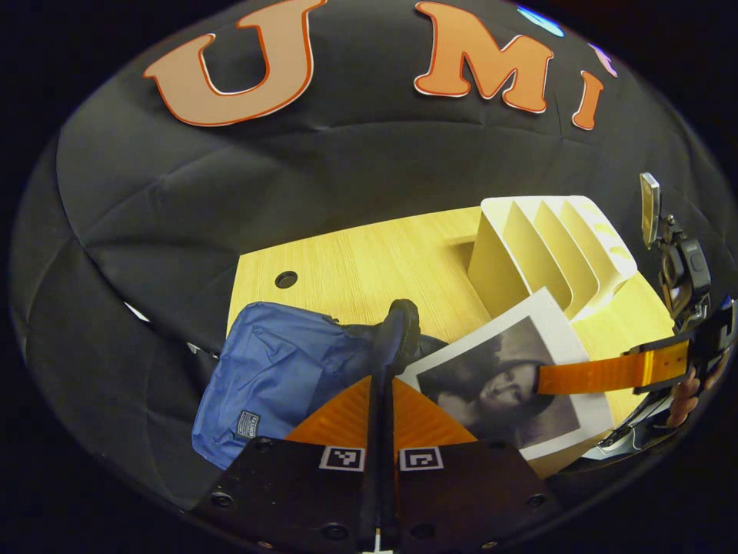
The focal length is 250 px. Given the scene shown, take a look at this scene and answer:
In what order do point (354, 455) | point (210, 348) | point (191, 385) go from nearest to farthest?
1. point (354, 455)
2. point (191, 385)
3. point (210, 348)

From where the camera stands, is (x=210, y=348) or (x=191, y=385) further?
(x=210, y=348)

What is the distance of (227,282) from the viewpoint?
2.156 feet

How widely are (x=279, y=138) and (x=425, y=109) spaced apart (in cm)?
28.8

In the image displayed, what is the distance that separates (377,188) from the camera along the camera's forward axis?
54.8cm

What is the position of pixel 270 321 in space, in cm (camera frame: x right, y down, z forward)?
(-15.4, 7.7, 35.5)

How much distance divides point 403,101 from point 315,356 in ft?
1.718

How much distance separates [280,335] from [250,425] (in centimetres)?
16.2

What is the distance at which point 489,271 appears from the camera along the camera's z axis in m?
0.431

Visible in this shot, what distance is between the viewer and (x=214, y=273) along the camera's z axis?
0.609m

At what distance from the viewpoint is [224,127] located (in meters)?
0.314

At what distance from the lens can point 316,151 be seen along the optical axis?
0.422 meters

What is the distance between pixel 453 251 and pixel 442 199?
0.179m

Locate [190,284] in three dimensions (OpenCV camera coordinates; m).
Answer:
(-0.506, 0.020, 0.561)

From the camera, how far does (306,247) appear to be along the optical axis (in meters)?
0.641

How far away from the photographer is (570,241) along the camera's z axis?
0.346 m

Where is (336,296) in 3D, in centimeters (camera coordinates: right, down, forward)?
(-7.0, 4.8, 52.3)

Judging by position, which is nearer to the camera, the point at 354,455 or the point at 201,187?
the point at 354,455

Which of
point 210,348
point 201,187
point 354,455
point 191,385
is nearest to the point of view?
point 354,455

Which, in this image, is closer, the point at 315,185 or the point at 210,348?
the point at 315,185

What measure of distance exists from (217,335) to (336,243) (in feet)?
1.828

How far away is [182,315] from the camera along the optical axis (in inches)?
22.80

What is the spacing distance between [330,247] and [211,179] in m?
0.357
